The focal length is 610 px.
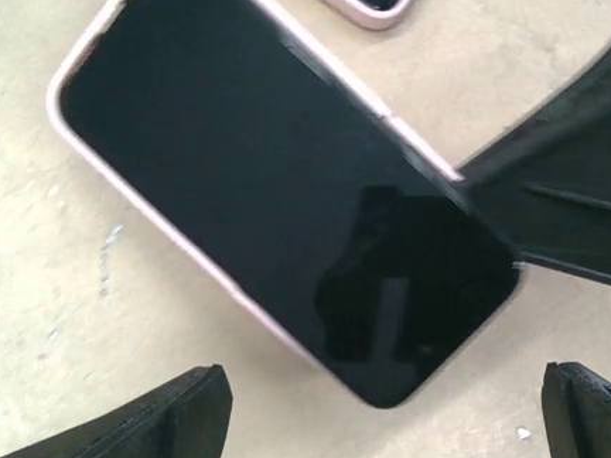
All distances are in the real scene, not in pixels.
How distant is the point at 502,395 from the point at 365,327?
0.325 ft

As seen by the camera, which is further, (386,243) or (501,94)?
(501,94)

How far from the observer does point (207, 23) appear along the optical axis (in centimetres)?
19.1

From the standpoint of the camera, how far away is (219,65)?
0.191 m

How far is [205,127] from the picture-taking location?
0.194 m

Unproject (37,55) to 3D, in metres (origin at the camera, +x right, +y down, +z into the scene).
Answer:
(-0.095, -0.062, 0.246)

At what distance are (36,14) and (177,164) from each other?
3.82 inches

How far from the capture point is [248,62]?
0.619 ft

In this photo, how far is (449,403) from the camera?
244mm

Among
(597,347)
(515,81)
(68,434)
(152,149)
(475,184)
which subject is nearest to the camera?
(68,434)

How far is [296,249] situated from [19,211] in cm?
10.6

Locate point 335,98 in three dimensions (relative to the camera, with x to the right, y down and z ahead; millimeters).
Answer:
(10, -38, 183)

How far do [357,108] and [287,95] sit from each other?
0.068 feet

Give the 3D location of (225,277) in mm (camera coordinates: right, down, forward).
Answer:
(-24, 16, 200)

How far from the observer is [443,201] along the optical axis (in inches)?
6.98

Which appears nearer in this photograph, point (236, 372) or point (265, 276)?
point (265, 276)

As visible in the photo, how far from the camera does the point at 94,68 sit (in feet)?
0.664

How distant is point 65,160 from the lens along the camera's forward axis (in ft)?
0.788

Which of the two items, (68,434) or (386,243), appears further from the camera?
(386,243)

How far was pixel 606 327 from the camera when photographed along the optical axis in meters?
0.263

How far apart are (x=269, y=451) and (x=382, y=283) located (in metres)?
0.089

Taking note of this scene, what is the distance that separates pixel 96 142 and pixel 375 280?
0.319 ft

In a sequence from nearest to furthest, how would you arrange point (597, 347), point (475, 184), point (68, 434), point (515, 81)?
1. point (68, 434)
2. point (475, 184)
3. point (597, 347)
4. point (515, 81)
